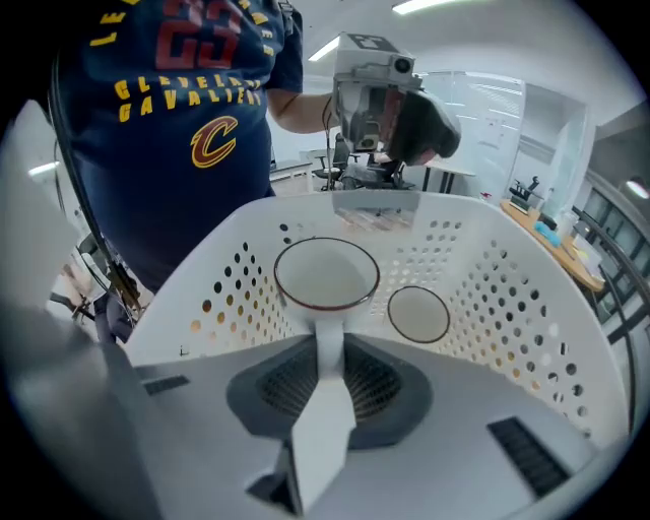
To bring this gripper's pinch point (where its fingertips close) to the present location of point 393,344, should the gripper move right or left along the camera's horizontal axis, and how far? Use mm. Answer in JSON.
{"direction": "right", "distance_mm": 45}

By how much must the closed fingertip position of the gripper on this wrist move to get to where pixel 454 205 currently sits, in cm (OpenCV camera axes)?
(13.8, -10.9, 2.6)

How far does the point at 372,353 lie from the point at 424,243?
14.1cm

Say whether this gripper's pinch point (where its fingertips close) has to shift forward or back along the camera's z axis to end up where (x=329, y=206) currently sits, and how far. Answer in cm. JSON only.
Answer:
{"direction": "forward", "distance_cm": 3.7}

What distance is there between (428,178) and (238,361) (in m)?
3.045

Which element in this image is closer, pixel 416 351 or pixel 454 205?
pixel 416 351

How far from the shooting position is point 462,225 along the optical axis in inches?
5.71

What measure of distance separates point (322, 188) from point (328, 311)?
2998 mm

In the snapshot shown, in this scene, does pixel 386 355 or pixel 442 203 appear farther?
pixel 442 203

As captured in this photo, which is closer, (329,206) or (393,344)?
(393,344)

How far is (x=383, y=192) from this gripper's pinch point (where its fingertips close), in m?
0.131

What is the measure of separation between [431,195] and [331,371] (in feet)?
0.583

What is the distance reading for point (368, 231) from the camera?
15.8 cm

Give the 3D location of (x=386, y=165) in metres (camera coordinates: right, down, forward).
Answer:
(0.710, -1.212, 1.741)

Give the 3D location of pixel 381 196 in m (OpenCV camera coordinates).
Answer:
(0.047, -0.059, 0.135)

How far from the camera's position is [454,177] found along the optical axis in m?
1.959

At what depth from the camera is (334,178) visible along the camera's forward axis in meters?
2.367

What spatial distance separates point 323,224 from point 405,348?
0.129 meters

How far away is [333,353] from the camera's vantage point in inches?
3.77

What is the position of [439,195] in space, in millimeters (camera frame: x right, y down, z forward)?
(109, -64, 130)

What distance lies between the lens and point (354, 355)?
89mm

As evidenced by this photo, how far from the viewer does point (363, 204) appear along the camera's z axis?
14.0 cm

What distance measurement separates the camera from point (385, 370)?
0.063 metres

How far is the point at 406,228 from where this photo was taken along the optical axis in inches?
6.04

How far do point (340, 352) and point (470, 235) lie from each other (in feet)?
0.638
